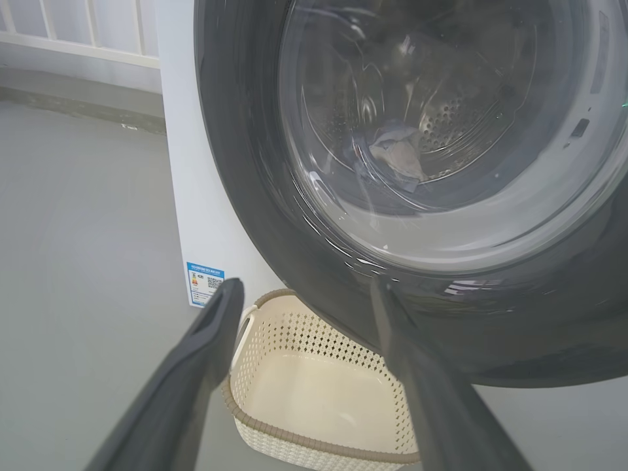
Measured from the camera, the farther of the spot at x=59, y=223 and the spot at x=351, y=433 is the spot at x=59, y=223.
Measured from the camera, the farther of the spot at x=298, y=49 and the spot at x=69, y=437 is the spot at x=69, y=437.
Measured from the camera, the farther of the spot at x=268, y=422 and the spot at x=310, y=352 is the spot at x=310, y=352.
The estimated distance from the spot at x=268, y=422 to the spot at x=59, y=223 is 0.63 meters.
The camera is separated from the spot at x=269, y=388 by 0.53 meters.
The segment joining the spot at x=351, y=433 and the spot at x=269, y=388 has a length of 0.14 meters.
